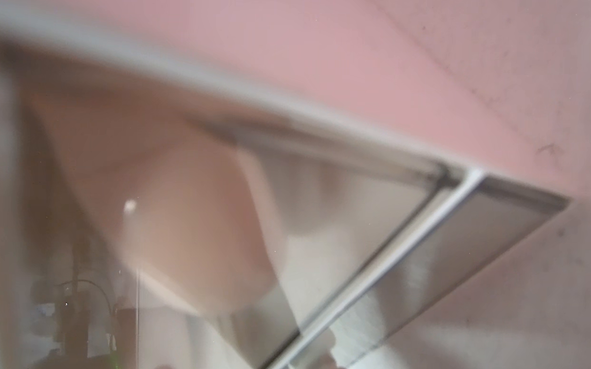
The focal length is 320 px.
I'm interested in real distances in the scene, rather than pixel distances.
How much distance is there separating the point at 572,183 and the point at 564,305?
0.084 feet

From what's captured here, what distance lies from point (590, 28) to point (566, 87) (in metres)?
0.01

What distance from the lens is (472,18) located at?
0.300 ft

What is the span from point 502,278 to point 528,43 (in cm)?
5.4

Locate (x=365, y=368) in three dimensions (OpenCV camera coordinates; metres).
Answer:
(0.026, 0.063, 0.110)

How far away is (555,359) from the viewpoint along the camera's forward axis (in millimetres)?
67

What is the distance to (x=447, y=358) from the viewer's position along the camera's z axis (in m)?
0.09

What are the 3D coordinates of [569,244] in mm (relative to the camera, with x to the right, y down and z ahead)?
(61, 13, 68)

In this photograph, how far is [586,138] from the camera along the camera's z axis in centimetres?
6.8

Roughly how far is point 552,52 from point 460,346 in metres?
0.07

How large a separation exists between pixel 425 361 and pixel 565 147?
0.07m

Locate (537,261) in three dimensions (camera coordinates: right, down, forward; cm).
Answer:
(5.8, 1.7, 7.3)

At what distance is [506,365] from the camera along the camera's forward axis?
0.07m

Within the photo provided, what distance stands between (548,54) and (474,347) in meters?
0.07

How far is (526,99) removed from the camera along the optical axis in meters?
0.08

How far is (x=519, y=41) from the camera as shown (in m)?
0.08

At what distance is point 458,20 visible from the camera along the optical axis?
3.74 inches

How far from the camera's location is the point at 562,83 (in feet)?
0.24
